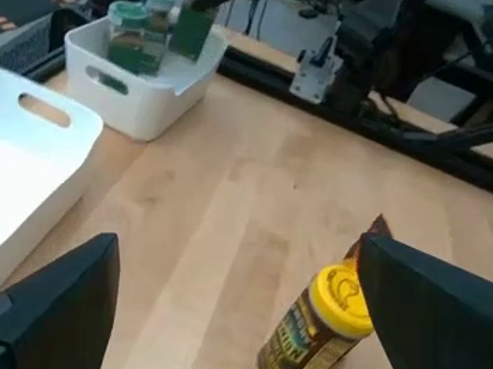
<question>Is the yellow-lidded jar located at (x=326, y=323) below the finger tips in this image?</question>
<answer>yes</answer>
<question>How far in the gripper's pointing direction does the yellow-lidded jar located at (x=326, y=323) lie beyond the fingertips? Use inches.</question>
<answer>roughly 5.7 inches</answer>
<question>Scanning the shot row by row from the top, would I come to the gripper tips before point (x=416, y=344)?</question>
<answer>yes</answer>
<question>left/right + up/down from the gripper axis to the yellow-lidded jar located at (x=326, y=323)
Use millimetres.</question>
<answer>73 millimetres to the right, then 128 millimetres down</answer>
